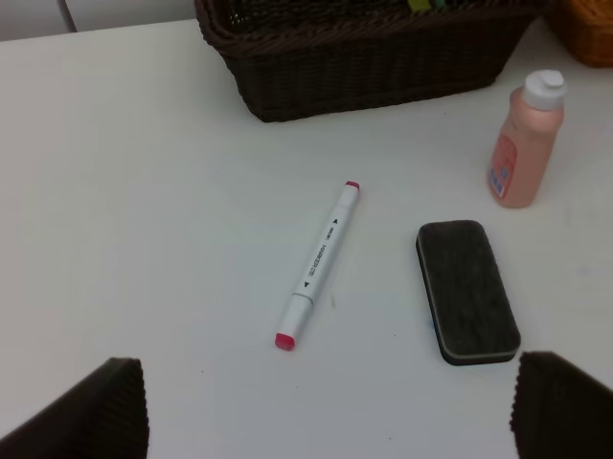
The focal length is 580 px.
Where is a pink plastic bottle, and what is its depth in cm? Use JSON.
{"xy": [526, 143], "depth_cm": 42.9}
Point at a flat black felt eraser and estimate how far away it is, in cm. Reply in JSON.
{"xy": [468, 292], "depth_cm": 42.2}
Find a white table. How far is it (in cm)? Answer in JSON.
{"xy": [145, 191], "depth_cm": 50.9}
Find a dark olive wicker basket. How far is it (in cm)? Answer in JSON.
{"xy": [383, 67], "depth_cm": 51.4}
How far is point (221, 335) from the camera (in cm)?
42.6
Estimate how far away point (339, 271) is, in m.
0.456
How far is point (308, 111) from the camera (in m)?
0.550
